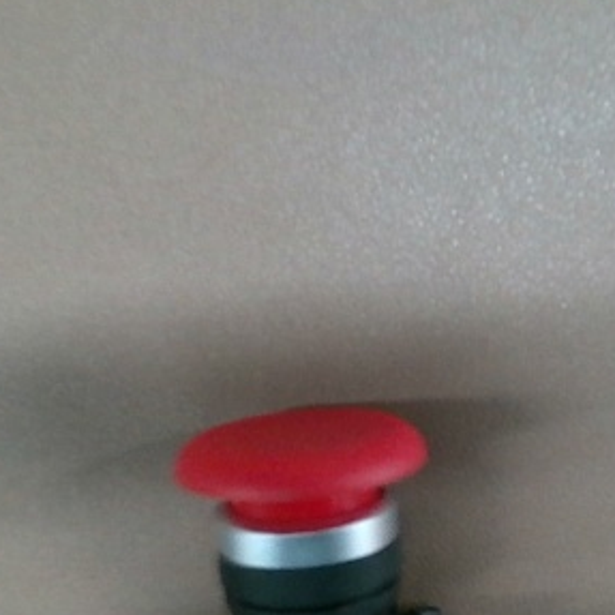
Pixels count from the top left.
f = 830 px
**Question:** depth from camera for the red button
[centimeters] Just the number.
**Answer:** 12.9

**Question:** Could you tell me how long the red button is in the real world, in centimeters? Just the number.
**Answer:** 3.9

